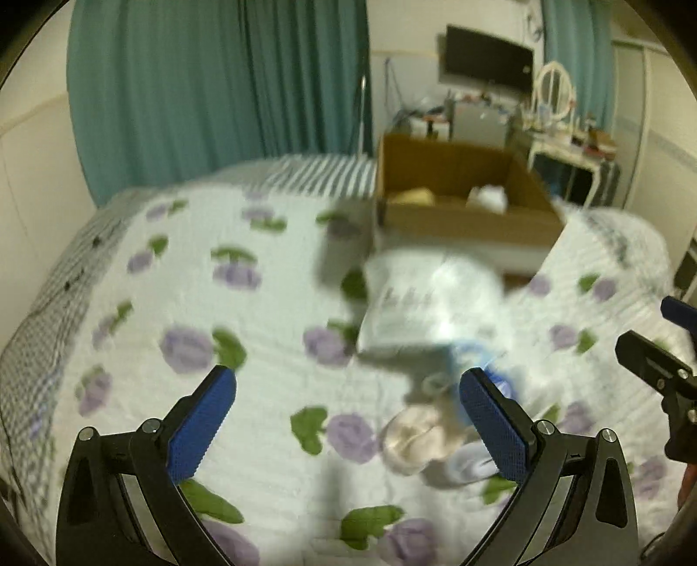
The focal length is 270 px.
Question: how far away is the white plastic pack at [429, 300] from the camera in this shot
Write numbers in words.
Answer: twenty-three centimetres

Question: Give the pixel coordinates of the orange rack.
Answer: no orange rack in view

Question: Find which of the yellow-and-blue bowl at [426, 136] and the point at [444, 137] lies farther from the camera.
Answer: not in this picture

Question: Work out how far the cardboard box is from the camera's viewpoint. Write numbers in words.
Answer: twenty-three centimetres

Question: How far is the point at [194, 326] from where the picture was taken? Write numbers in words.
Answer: nineteen centimetres

